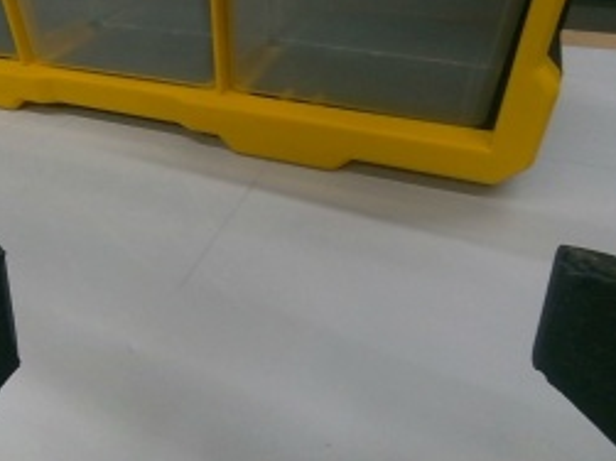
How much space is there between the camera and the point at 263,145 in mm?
249

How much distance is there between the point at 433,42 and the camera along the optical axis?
215 mm

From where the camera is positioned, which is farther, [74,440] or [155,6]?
[155,6]

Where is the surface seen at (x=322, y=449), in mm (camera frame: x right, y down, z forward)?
(4, 59, 144)

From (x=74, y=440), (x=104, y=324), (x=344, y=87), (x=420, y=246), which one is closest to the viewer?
(x=74, y=440)

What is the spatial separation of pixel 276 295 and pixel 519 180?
0.409ft

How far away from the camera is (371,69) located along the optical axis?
22.8 centimetres

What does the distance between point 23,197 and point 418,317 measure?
6.92 inches

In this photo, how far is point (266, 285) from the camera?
0.191 metres

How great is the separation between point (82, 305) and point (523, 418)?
5.63 inches

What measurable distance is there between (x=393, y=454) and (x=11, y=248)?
16.1 cm

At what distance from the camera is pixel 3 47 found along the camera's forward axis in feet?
0.917

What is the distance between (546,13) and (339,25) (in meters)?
0.073

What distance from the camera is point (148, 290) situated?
18.6cm

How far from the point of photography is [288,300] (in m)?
0.186

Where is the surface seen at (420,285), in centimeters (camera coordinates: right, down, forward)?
(3.9, 2.0, 19.5)

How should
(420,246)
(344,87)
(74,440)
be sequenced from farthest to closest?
1. (344,87)
2. (420,246)
3. (74,440)

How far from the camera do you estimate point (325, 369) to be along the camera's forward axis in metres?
0.165

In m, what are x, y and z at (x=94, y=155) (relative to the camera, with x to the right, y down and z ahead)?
(-0.106, -0.037, 0.255)

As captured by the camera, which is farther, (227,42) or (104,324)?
(227,42)

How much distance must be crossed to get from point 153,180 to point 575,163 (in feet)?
0.624

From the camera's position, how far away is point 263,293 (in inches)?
7.41

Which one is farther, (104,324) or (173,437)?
(104,324)
